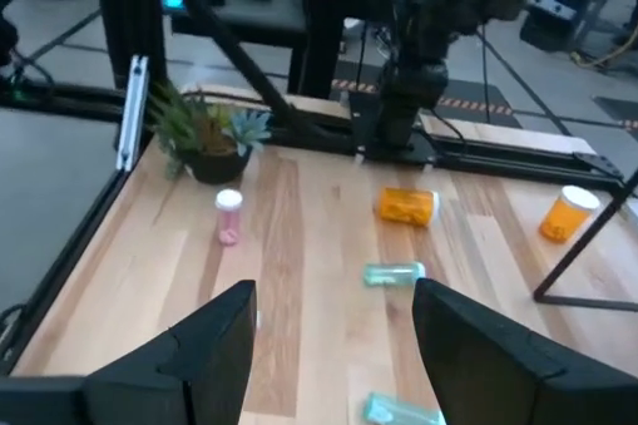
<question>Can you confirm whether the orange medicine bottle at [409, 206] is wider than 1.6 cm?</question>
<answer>yes</answer>
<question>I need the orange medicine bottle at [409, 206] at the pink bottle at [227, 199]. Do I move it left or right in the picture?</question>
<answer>left</answer>
